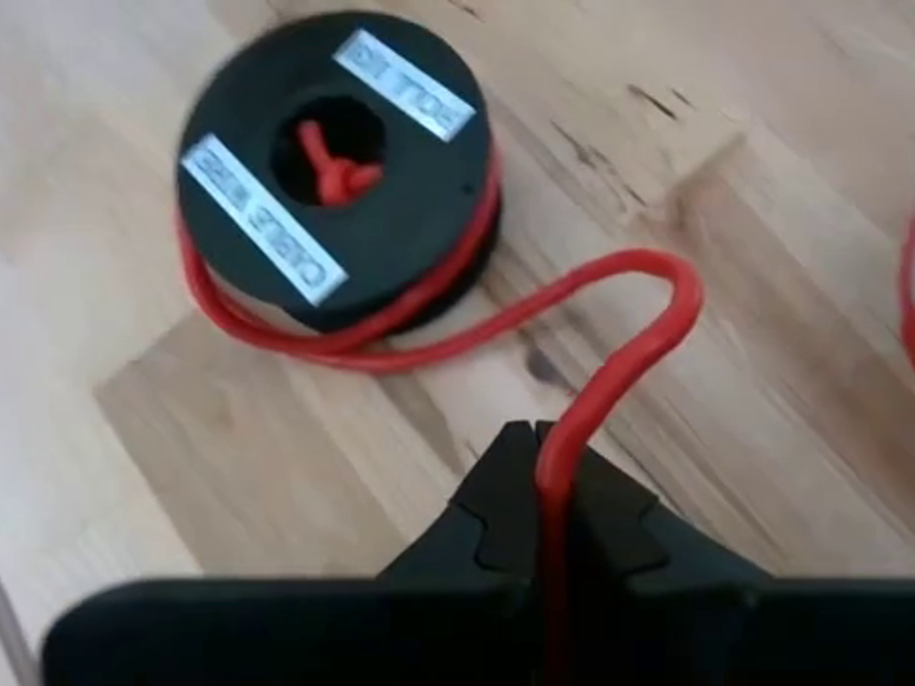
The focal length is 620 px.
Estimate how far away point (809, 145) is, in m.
0.151
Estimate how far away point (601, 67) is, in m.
0.161
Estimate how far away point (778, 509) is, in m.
0.136
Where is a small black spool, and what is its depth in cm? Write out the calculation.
Location: (391, 235)
Endpoints: (177, 180), (491, 164)
Apparent span = sqrt((491 - 177)^2 + (180 - 164)^2) = 314 px
Physical span ≈ 6.7 cm
Distance = focal length * physical span / apparent span = 620 * 6.7 / 314 = 13.2 cm
